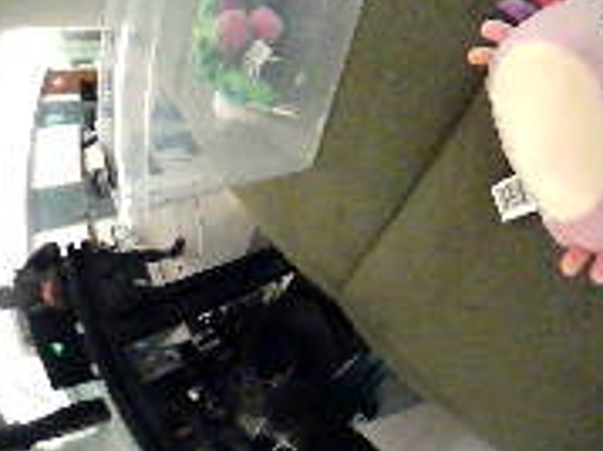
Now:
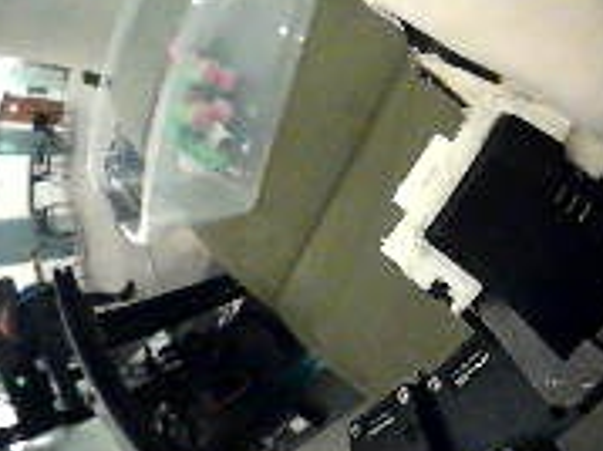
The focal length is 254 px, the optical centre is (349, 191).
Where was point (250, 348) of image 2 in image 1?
[299, 324]
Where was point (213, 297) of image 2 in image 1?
[261, 277]
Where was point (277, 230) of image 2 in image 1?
[348, 200]
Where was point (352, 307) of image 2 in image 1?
[452, 319]
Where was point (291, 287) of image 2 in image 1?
[360, 279]
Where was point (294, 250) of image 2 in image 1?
[372, 231]
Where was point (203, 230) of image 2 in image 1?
[248, 194]
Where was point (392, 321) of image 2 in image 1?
[509, 342]
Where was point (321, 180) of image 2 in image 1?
[424, 126]
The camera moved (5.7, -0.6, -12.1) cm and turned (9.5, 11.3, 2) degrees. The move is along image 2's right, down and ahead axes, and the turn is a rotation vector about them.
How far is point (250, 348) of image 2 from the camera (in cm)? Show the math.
In image 1: (299, 324)
Lens distortion: too large to triangulate
Depth by eye ≈ 56.2 cm
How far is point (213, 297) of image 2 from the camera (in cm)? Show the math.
In image 1: (261, 277)
Lens distortion: too large to triangulate
Depth by eye ≈ 44.7 cm
